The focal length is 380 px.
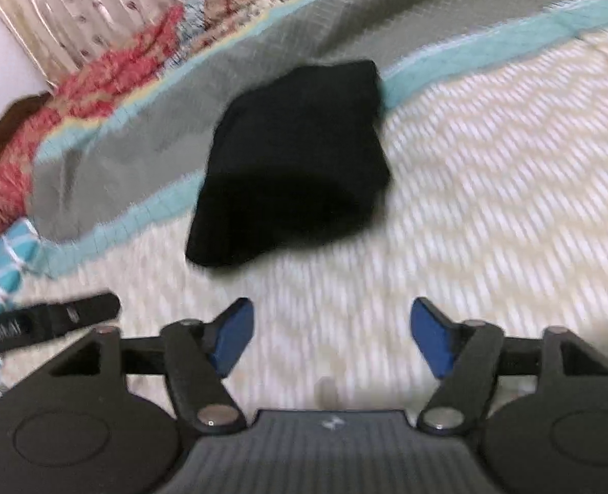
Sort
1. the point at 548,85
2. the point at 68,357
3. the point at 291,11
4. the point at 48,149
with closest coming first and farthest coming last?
1. the point at 68,357
2. the point at 548,85
3. the point at 291,11
4. the point at 48,149

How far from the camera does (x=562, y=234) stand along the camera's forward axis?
18.7 centimetres

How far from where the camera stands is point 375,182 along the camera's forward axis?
0.296 meters

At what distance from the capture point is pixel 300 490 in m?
0.044

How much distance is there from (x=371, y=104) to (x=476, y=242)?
187 mm

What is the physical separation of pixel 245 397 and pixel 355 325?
9.4 cm

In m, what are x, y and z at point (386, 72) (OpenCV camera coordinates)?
(0.099, -0.211, 0.426)

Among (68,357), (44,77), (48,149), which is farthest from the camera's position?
(44,77)

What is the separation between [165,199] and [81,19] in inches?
47.40

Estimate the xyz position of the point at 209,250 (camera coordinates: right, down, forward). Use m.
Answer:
(-0.088, 0.004, 0.350)

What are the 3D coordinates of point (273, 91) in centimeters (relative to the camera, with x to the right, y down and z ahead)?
(-3.4, -16.1, 37.8)

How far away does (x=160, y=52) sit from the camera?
0.924 m

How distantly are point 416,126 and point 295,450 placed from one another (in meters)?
0.328

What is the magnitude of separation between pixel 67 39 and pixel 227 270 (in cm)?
149.8

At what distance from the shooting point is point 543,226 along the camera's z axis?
0.198 metres

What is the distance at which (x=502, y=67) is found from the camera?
313 millimetres

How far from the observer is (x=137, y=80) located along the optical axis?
0.924 metres

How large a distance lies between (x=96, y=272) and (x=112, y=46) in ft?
3.105

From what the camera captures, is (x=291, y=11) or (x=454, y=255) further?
(x=291, y=11)

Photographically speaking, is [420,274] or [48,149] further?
[48,149]

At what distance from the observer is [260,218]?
34.0 centimetres

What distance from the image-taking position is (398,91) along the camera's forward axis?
1.258 feet

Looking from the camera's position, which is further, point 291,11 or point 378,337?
point 291,11
